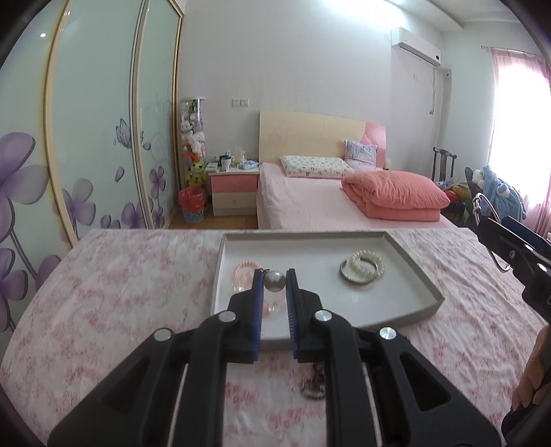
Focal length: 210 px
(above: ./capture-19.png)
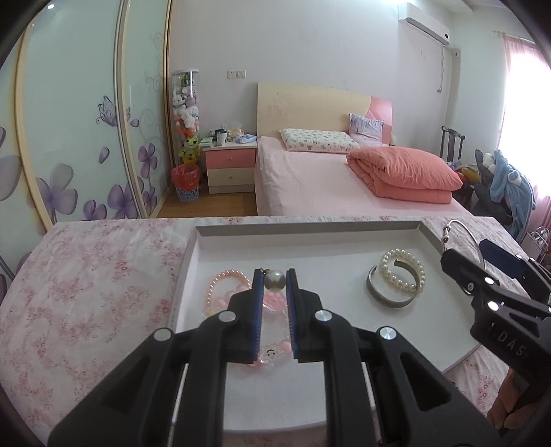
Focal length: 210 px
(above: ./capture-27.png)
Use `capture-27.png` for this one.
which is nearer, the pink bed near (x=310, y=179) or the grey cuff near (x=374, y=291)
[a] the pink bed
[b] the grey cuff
[b] the grey cuff

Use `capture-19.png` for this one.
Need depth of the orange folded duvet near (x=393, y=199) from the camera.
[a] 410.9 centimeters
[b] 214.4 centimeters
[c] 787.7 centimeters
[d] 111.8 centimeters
[d] 111.8 centimeters

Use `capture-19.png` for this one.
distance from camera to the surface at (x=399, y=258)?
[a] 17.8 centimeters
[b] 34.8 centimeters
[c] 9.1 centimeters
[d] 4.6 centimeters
[b] 34.8 centimeters

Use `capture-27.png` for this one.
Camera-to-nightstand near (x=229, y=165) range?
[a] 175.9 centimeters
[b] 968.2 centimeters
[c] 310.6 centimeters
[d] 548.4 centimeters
[a] 175.9 centimeters

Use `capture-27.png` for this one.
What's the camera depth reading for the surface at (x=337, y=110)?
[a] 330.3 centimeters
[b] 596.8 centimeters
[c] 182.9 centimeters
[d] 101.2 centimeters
[c] 182.9 centimeters

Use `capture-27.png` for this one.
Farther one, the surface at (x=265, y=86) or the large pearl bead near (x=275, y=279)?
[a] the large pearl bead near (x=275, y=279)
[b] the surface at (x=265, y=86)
[b] the surface at (x=265, y=86)

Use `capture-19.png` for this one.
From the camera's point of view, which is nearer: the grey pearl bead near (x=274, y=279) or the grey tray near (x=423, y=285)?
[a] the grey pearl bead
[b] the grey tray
[a] the grey pearl bead

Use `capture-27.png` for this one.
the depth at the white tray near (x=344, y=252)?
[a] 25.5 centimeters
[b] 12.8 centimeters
[a] 25.5 centimeters

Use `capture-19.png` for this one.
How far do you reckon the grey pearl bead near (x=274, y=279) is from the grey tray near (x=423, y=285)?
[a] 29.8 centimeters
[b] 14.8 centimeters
[a] 29.8 centimeters

